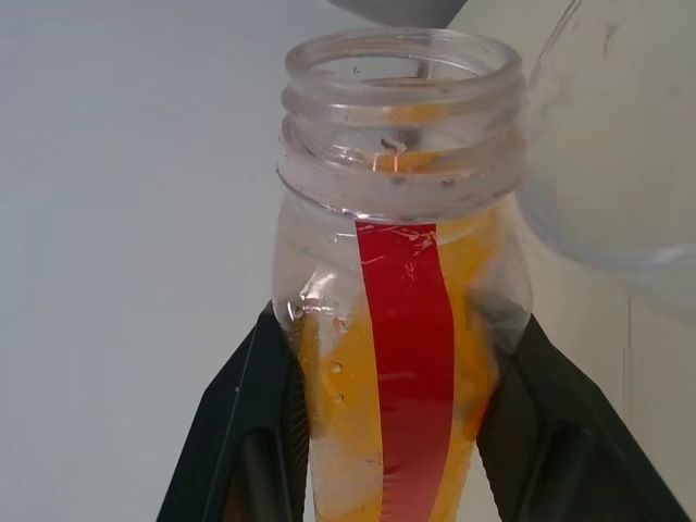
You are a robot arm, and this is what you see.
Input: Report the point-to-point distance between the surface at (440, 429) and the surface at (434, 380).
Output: Around 1.1 cm.
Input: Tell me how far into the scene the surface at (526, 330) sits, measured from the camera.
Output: Around 7.0 cm.
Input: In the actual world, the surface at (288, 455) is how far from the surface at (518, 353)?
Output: roughly 3.9 cm
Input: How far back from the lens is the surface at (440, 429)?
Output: Roughly 6.9 cm.
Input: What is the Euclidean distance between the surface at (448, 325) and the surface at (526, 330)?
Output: Roughly 1.7 cm in a straight line.
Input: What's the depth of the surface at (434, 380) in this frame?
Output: 6.4 cm.
